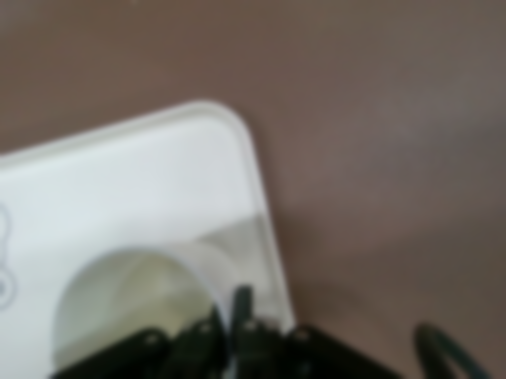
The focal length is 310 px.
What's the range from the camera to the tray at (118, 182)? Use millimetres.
211mm from the camera.
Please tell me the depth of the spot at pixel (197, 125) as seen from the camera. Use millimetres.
It's 204mm away.
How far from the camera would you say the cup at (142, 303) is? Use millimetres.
That's 189mm.
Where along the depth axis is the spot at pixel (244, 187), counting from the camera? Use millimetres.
About 201mm.
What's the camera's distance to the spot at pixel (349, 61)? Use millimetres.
About 197mm.
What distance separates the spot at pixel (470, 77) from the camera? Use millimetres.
I'd say 189mm.
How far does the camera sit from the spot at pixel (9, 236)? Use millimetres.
The camera is 220mm from the spot at pixel (9, 236).
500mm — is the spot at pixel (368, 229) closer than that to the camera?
yes
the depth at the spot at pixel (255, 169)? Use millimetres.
Around 194mm.
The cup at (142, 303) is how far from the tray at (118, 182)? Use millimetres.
They're about 82mm apart.
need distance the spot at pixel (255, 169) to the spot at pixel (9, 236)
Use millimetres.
That's roughly 187mm.
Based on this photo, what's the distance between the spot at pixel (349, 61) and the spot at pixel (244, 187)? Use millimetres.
Roughly 105mm.
